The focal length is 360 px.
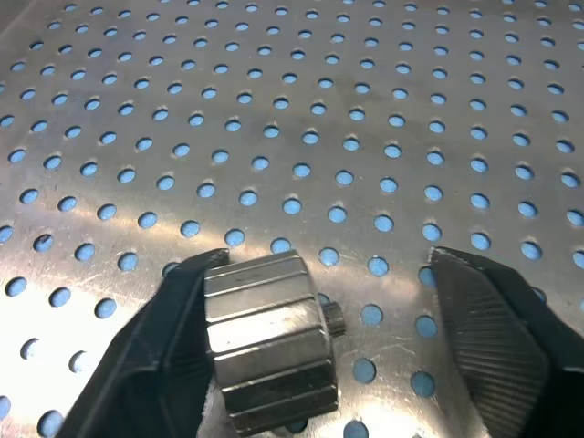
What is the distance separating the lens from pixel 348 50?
0.537 ft

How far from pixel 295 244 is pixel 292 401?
5.1 cm

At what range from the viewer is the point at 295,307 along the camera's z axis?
0.258ft

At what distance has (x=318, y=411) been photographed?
8.0 centimetres

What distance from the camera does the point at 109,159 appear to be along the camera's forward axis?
13.5cm

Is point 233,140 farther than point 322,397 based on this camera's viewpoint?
Yes

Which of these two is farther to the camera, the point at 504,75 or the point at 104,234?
the point at 504,75

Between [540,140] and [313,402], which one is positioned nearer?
[313,402]

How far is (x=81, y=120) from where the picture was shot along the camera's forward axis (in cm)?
14.6

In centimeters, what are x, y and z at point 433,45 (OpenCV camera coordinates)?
(6.8, -7.9, 16.5)

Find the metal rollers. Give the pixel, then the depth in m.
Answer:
[269, 343], 0.073 m

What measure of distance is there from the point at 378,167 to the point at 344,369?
0.229ft

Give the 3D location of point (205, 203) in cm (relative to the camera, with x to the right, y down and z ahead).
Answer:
(-2.8, -0.5, 12.4)

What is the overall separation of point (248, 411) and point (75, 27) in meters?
0.20

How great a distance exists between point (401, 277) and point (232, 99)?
3.83 inches

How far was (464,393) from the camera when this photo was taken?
0.311ft

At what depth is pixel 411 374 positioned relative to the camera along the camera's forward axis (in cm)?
9.8

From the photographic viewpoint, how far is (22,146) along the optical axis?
140mm
